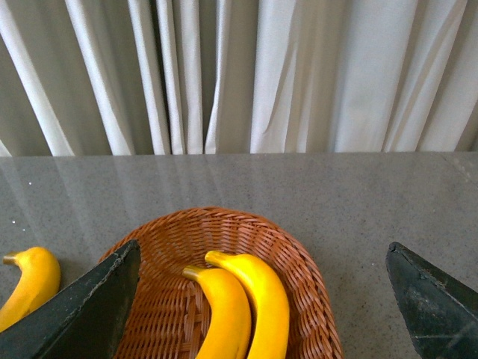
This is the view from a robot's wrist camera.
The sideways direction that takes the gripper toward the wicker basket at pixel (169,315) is left.
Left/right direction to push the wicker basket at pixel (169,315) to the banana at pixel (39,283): left.
